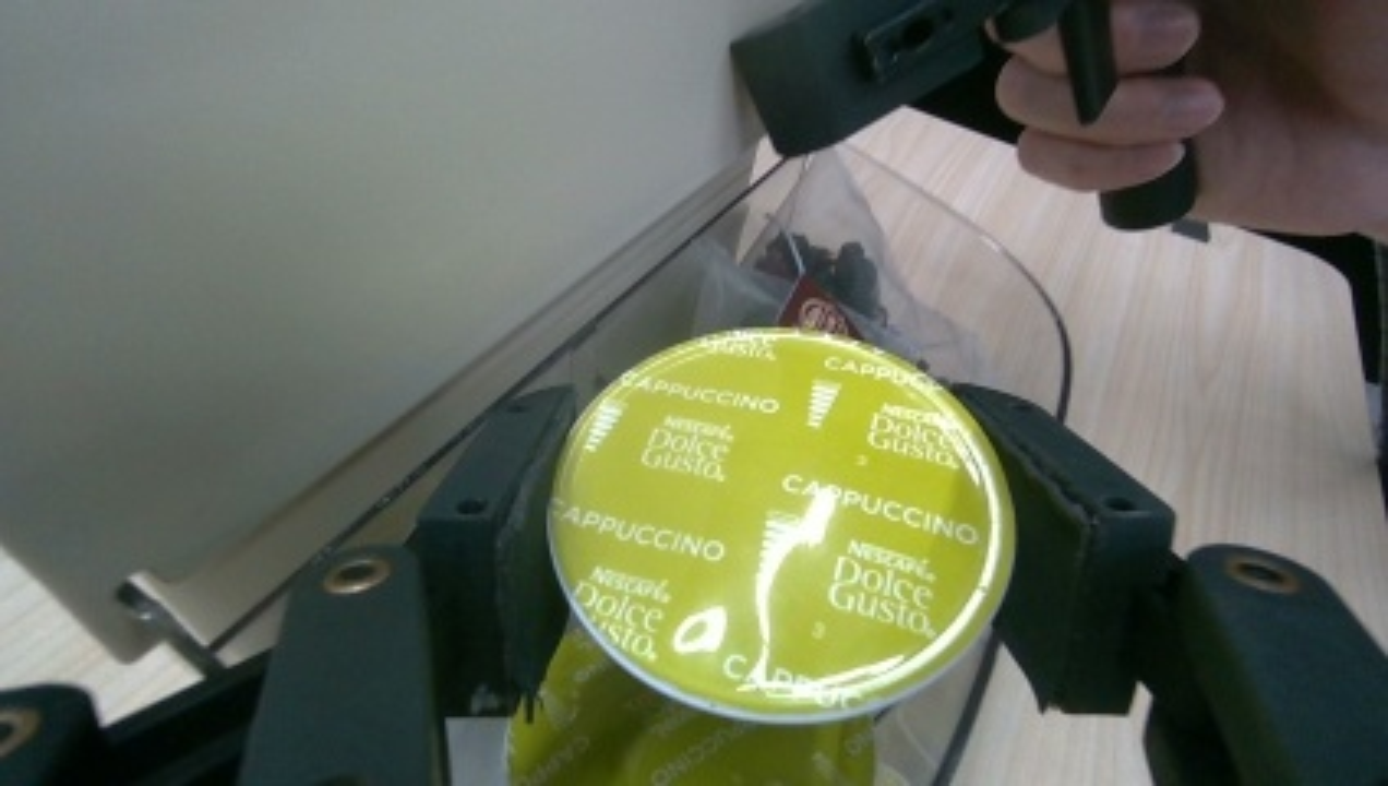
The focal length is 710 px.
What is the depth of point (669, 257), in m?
0.142
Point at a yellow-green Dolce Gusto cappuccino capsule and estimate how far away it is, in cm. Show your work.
Pixel: (784, 509)
Opposite edges: (551, 527), (1009, 527)
Apparent size = 1009 - 551 = 458 px
Real size: about 5.1 cm
Distance from the camera = focal length * real size / apparent size = 710 * 5.1 / 458 = 7.9 cm
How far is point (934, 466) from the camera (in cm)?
8.2
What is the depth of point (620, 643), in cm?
7.3
